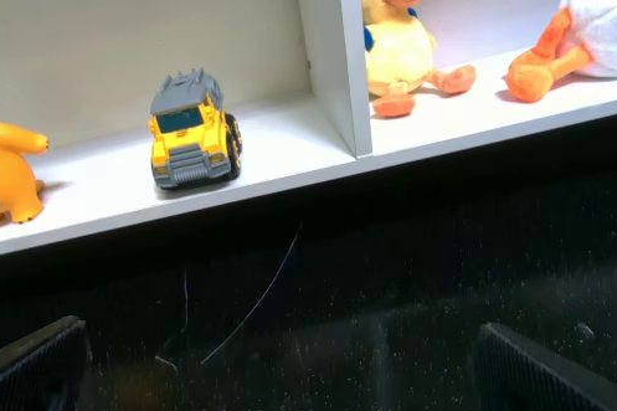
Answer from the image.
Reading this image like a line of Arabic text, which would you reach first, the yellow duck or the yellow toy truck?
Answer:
The yellow duck.
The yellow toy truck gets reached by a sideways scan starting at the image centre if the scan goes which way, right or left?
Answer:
Left.
